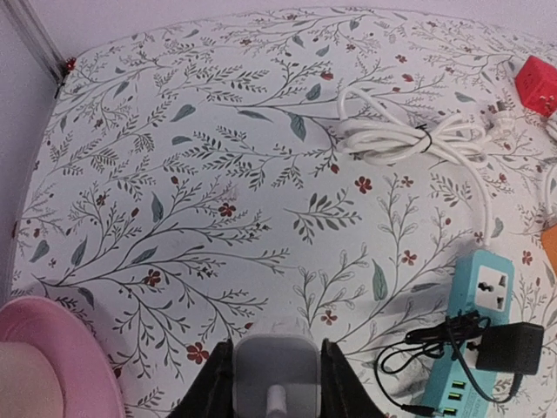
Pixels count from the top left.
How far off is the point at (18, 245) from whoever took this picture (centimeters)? 25.5 cm
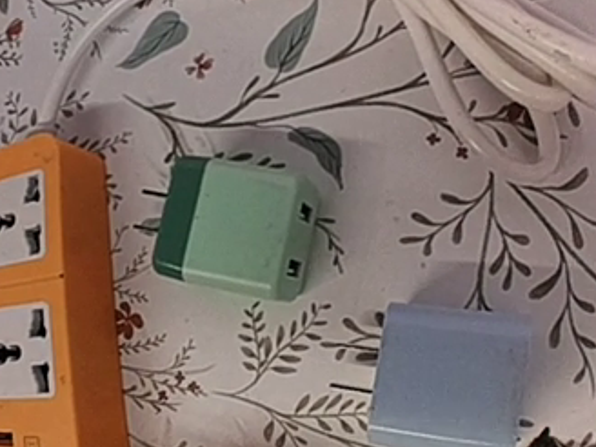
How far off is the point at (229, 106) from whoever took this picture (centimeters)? 22.6 cm
